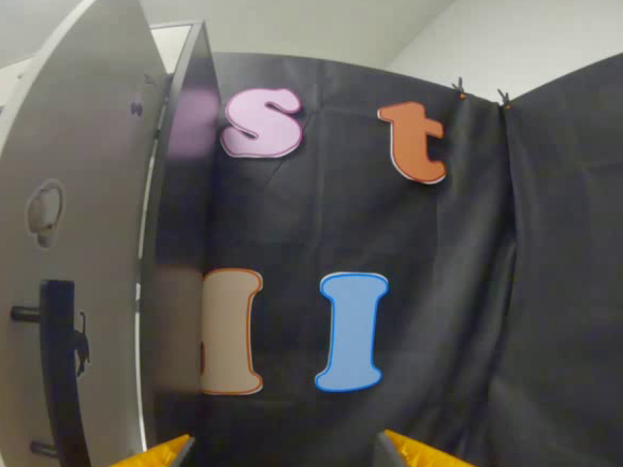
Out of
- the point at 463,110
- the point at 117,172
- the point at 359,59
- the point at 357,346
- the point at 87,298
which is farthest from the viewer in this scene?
the point at 359,59

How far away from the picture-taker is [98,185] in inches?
10.73

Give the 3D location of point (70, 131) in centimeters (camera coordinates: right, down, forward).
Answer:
(-18.7, -10.5, 21.8)

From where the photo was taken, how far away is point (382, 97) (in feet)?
2.909

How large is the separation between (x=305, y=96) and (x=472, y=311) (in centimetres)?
75.4

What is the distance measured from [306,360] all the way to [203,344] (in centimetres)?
24.0

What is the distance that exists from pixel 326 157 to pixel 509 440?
37.07 inches

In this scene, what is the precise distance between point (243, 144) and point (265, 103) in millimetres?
147

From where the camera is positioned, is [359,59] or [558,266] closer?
[558,266]

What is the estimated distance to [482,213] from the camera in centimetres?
85.1

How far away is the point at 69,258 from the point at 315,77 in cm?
83.9

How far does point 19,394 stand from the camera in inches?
5.43

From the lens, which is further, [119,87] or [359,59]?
[359,59]

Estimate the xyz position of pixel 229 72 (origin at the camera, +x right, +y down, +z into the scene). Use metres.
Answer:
(-0.203, -0.504, 0.820)

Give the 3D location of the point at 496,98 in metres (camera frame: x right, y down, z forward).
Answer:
(0.646, -0.572, 1.006)

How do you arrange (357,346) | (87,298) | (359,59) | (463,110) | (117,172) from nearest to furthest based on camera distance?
(87,298) → (117,172) → (357,346) → (463,110) → (359,59)

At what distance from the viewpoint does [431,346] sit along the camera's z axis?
2.550ft

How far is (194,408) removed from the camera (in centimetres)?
56.4

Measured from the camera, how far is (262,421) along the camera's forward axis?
2.276 ft

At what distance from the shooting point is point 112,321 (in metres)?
0.290

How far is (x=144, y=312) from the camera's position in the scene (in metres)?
0.341

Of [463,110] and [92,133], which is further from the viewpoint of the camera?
[463,110]

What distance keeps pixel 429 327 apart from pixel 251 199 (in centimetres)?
54.8
